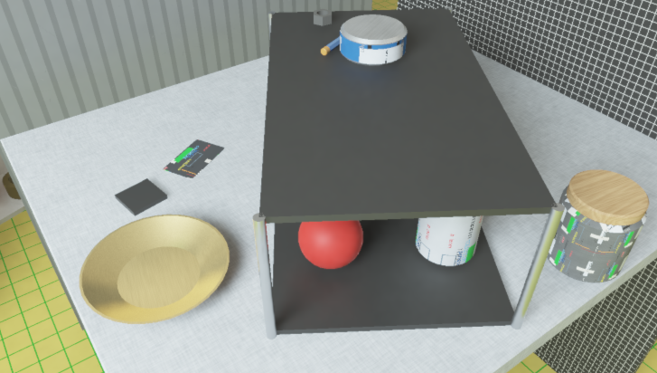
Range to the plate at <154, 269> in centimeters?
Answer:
66.8
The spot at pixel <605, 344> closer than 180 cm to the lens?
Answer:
Yep.
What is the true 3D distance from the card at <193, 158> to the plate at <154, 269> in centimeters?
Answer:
22.5
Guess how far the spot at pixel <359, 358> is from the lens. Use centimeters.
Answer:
58.0
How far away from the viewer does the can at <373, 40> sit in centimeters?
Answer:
68.5
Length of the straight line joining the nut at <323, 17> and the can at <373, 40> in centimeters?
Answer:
13.8
